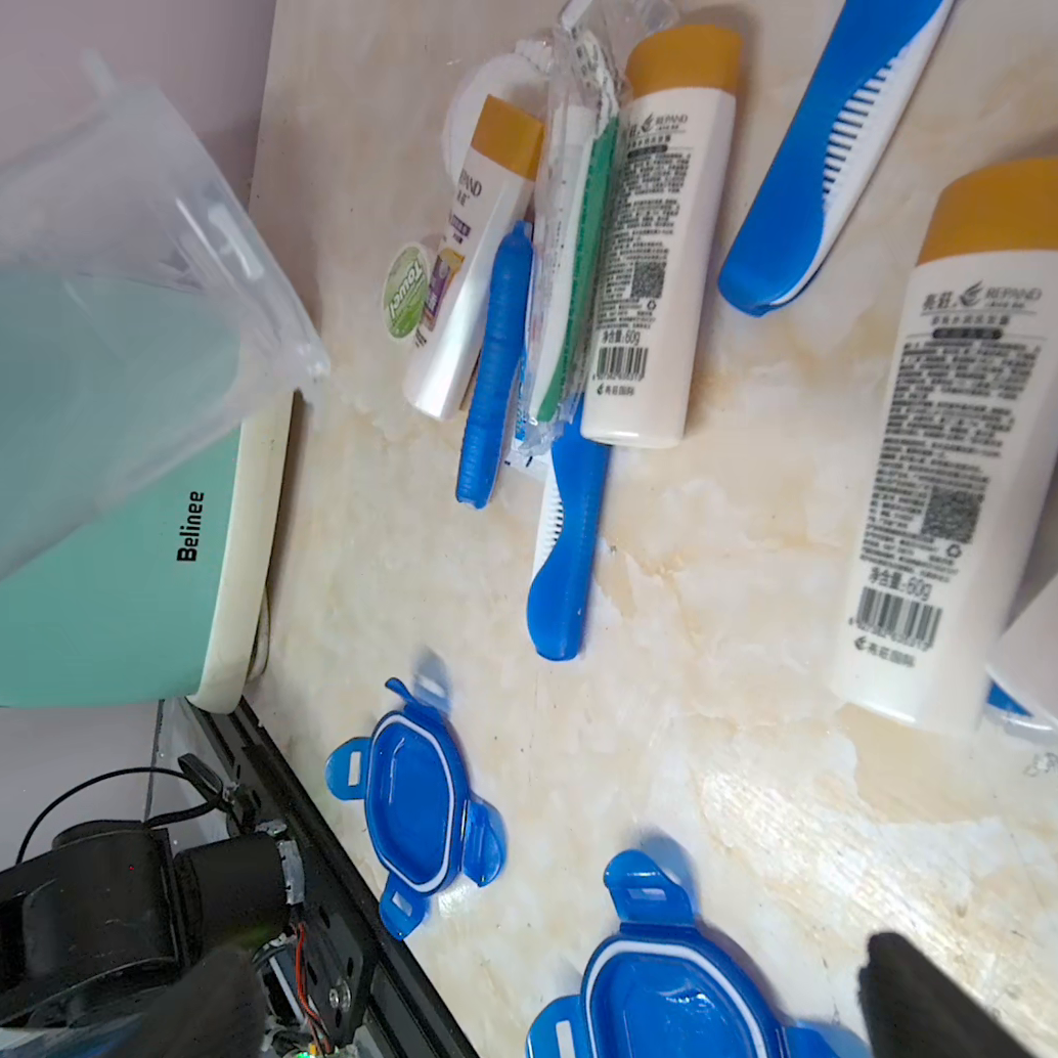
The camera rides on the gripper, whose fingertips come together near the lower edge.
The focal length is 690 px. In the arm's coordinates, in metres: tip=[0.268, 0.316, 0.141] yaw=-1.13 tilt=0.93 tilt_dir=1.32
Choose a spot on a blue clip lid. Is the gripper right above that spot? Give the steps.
Blue clip lid: at (431, 825)
Going straight down, the gripper lands at: (910, 823)
Offset right in the picture: about -0.225 m
Offset up in the picture: about -0.040 m
Picture right, in the arm's axes = (cos(yaw), sin(yaw)) = (cos(-1.13), sin(-1.13)) = (0.427, -0.904)
Picture up, in the arm's axes = (-sin(yaw), cos(yaw)) = (0.904, 0.427)
Move = offset right * picture right + offset up * picture up = -0.225 * (0.427, -0.904) + (-0.040) * (0.904, 0.427) = (-0.132, 0.186) m
New position = tip + move = (0.268, 0.316) + (-0.132, 0.186) = (0.136, 0.502) m
Distance to move = sqrt((-0.132)^2 + 0.186^2) = 0.228 m
Lined up (within 0.02 m)? 0.228 >= 0.02, so no
